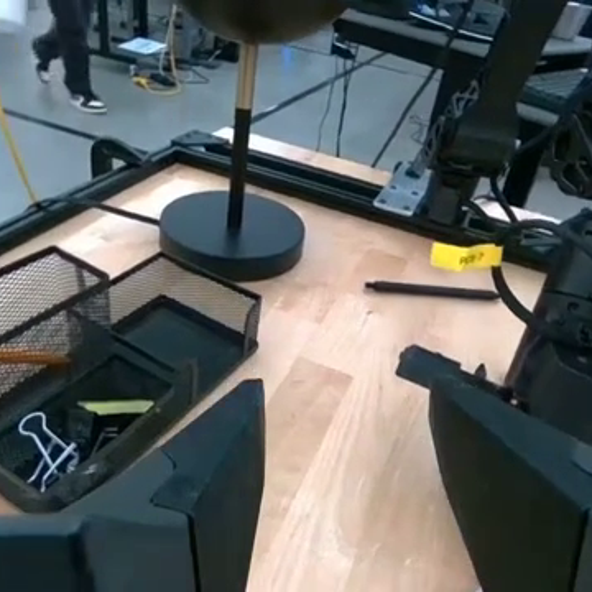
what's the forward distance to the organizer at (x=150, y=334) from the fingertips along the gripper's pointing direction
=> 303 mm
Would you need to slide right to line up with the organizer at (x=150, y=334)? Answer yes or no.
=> no
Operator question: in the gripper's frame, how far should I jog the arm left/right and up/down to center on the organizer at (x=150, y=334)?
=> 130 mm to the left and 118 mm down
